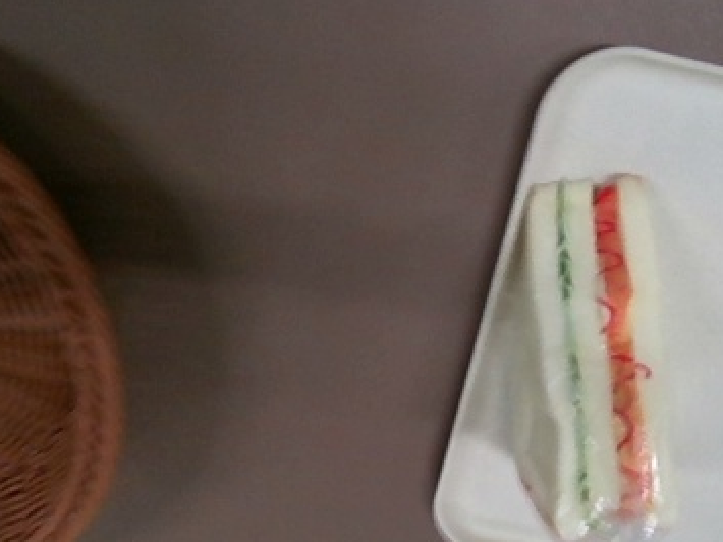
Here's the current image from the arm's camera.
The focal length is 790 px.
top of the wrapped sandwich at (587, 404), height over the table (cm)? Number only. 10.4
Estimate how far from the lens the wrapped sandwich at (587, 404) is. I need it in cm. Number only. 30.2
